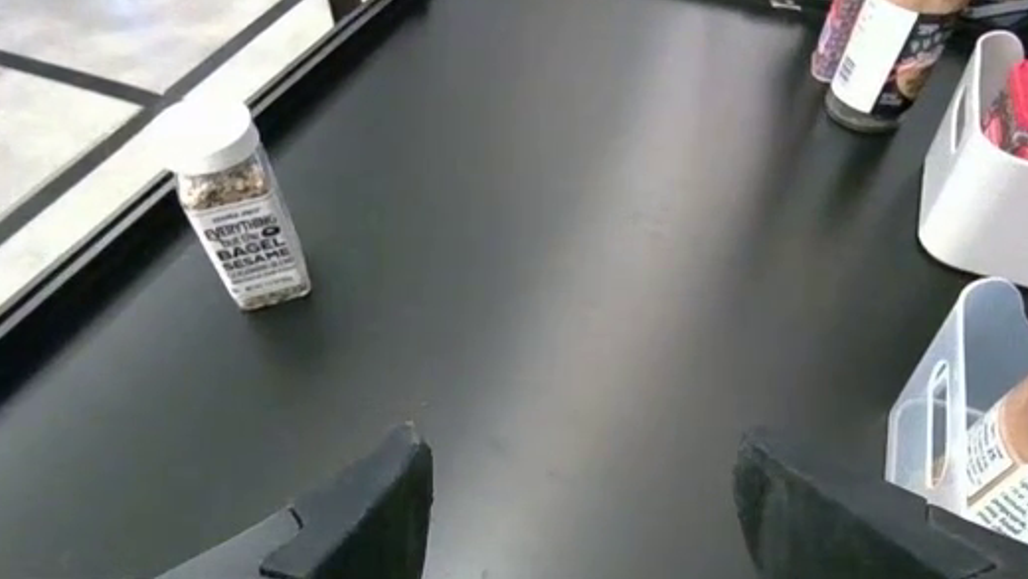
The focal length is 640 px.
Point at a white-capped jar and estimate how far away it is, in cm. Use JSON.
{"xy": [206, 131], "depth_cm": 29.4}
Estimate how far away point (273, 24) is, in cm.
233.8
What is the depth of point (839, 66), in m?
0.463
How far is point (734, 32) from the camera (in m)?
0.550
